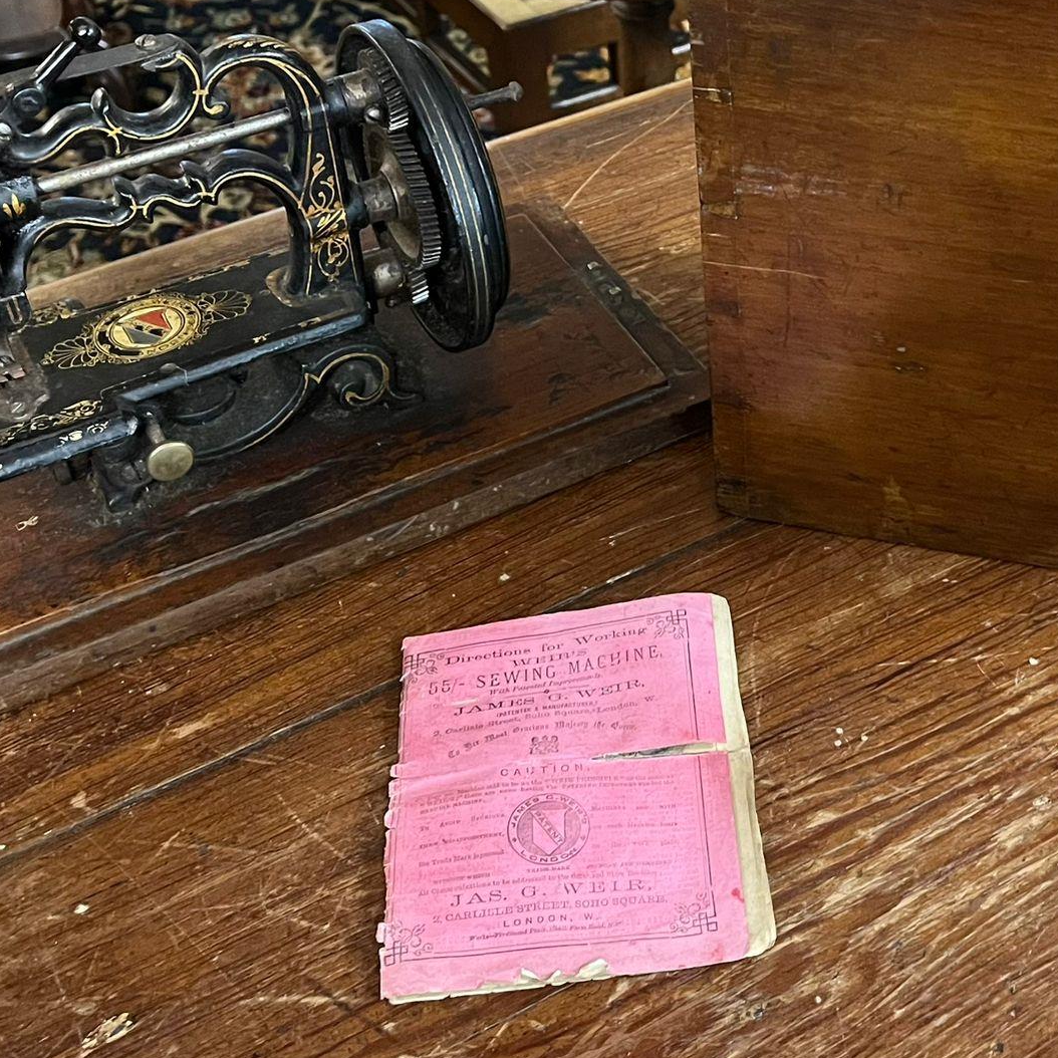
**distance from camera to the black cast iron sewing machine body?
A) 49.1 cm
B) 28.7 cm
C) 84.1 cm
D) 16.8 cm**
C)

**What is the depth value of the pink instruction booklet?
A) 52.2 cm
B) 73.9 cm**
B)

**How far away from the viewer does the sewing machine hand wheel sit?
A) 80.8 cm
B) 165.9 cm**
A)

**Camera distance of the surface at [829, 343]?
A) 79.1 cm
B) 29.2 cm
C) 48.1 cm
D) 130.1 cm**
A)

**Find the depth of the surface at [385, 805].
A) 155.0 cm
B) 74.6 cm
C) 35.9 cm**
B)

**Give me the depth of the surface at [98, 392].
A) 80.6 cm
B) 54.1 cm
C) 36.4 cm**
A)

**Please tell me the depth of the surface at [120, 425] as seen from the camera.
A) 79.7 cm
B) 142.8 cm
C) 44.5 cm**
A)

